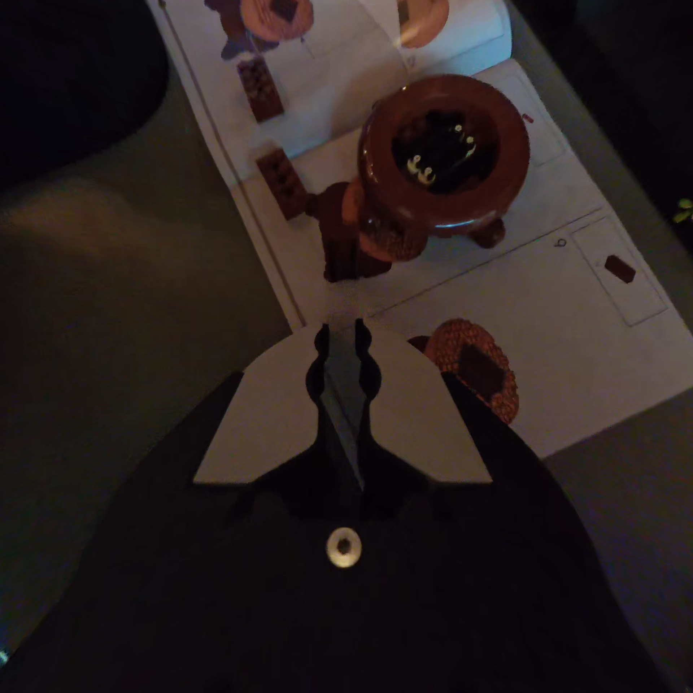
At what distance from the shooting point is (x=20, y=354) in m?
0.155

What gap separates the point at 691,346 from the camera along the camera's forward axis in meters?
0.140

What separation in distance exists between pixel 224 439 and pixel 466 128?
16.7cm

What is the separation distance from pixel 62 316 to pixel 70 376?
34mm

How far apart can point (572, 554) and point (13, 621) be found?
0.235 metres

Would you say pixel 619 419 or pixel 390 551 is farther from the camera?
pixel 619 419

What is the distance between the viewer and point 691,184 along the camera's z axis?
133mm

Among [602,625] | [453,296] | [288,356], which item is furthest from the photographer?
[453,296]

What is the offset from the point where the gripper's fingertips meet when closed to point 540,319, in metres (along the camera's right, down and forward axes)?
(0.098, -0.003, 0.002)

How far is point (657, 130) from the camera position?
13.5 cm

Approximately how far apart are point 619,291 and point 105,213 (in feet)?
0.910

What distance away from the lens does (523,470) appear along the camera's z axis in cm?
6.6

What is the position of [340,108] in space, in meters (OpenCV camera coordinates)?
(-0.003, -0.131, 0.160)

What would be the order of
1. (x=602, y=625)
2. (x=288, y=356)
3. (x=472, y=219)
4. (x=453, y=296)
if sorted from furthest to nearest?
(x=453, y=296)
(x=472, y=219)
(x=288, y=356)
(x=602, y=625)

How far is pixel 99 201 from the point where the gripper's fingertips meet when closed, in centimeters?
15.8

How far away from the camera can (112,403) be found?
15.0cm

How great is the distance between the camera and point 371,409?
3.16 inches

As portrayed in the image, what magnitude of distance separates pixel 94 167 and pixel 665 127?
29.3 centimetres

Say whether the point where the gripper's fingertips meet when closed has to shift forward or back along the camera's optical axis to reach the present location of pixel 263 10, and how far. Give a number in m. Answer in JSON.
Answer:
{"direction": "forward", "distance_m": 0.033}

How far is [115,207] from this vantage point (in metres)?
0.164

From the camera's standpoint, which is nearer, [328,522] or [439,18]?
[328,522]

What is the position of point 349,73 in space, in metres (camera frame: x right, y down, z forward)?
(0.002, -0.151, 0.161)

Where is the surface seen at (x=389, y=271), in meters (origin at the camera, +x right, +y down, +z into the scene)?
(0.022, -0.039, 0.153)

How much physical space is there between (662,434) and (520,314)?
8.4cm

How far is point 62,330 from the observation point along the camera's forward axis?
0.156m

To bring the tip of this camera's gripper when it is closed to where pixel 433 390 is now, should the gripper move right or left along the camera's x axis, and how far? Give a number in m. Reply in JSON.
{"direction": "right", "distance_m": 0.027}
